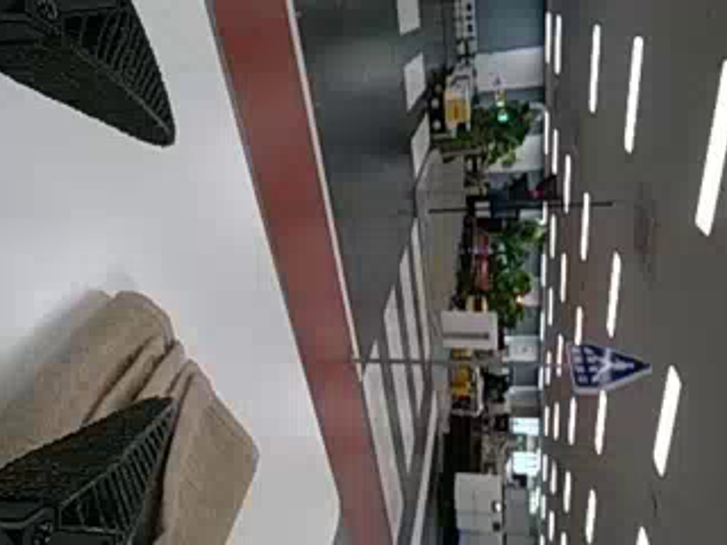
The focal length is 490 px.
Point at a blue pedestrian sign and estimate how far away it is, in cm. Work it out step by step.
Pixel: (605, 369)
Opposite edges: (573, 370), (650, 370)
Size in the image = 650 - 573 = 77 px
True size ≈ 49.2 cm
Distance = focal length * true size / size in the image = 490 * 49.2 / 77 = 313.1 cm
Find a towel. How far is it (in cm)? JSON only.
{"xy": [121, 366], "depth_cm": 33.4}
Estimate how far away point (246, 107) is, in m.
2.262
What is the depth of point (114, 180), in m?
0.363
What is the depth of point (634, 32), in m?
5.691
